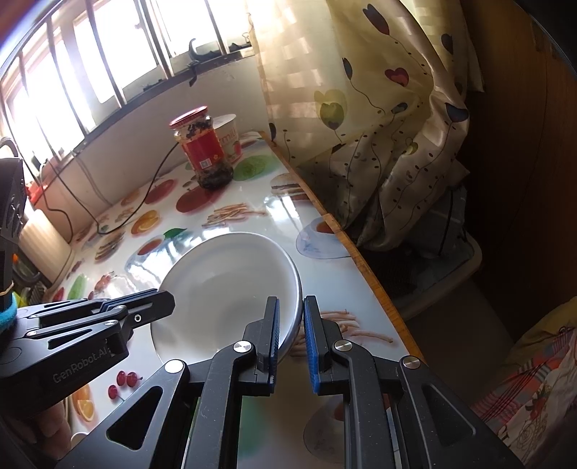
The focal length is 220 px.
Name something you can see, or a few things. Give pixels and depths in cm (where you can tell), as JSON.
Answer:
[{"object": "barred window", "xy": [108, 54]}, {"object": "white cup", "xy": [229, 138], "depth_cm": 36.7}]

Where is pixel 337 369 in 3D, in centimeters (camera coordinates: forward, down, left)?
(7.1, 4.5, -1.8)

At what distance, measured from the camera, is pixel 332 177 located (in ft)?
1.39

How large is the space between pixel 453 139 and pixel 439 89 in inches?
3.49

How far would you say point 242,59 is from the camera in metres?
0.38

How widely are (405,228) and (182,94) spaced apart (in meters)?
0.57

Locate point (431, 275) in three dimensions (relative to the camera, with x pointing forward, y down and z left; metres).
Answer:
(0.470, 0.075, -0.359)

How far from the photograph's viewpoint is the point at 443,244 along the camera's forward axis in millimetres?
436

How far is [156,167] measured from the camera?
0.48 metres

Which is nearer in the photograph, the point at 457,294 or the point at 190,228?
the point at 190,228

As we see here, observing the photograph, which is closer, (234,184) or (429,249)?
(234,184)

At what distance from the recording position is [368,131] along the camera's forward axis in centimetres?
33.7

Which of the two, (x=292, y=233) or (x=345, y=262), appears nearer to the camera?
(x=345, y=262)

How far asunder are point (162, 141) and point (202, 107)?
253 millimetres

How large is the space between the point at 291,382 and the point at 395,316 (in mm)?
94

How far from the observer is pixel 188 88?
1.255ft

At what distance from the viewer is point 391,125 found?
1.095 feet

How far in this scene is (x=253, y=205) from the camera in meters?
0.29
